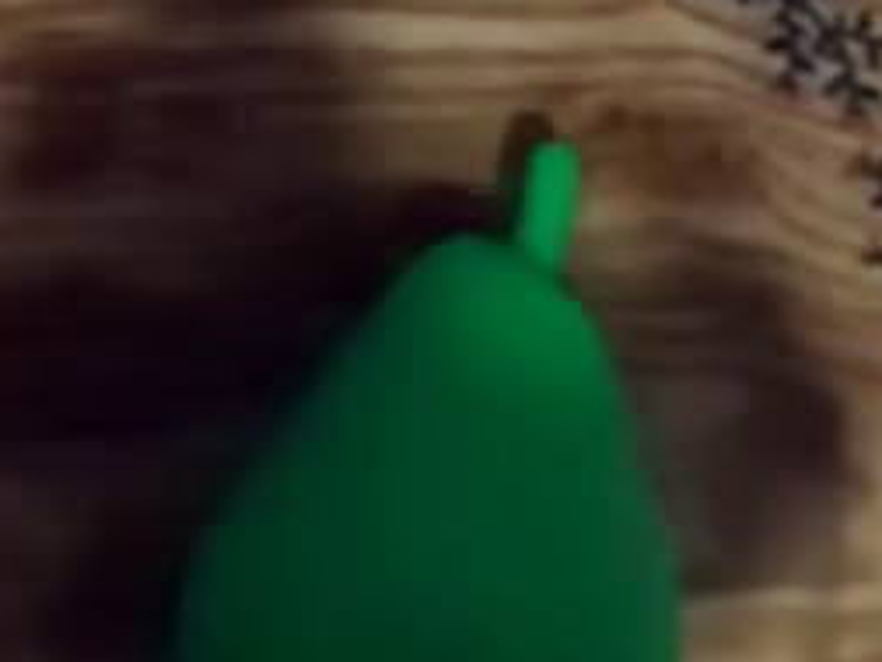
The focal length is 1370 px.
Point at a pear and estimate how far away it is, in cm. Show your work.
Location: (425, 628)
Opposite edges: (185, 599), (650, 483)
Size in the image = √((650 − 185)² + (599 − 483)²) = 479 px
Actual size ≈ 5.9 cm
Depth = focal length × actual size / size in the image = 1370 × 5.9 / 479 = 16.9 cm
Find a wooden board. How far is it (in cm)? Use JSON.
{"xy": [229, 47], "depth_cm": 17.5}
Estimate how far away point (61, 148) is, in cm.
17.5
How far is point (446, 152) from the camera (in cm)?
18.5
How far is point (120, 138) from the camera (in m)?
0.18
